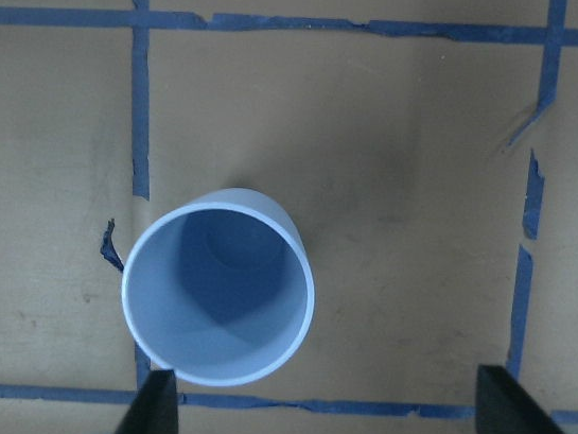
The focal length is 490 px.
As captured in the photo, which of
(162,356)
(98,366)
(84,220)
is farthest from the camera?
(98,366)

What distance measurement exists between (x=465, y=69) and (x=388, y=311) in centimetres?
15.2

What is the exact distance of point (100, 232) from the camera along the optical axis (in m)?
0.303

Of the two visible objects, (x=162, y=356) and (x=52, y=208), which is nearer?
(x=162, y=356)

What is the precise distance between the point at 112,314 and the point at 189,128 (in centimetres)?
12.8

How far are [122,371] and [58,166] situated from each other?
0.138 meters

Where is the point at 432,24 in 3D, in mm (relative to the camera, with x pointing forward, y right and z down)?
(272, 81, -108)

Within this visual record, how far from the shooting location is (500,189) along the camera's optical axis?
0.291 meters

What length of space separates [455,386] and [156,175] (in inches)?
9.12

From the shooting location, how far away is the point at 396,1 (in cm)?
26.9

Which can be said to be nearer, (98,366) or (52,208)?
(52,208)

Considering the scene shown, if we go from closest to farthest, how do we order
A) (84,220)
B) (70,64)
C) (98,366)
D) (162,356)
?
1. (162,356)
2. (70,64)
3. (84,220)
4. (98,366)

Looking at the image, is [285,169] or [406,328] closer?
[285,169]

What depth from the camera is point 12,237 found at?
304mm

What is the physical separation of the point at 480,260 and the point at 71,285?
25.5 centimetres

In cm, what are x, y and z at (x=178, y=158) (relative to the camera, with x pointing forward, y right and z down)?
(29.2, -6.6, -3.5)

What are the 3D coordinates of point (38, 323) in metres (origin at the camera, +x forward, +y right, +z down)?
(0.316, -0.160, 0.068)

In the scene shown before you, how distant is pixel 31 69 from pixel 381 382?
11.29 inches

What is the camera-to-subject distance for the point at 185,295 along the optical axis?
258 millimetres

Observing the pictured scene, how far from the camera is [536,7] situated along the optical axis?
0.268m

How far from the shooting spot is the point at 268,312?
0.841 feet

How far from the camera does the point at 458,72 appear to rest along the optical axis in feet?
0.909

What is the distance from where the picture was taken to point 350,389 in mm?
322
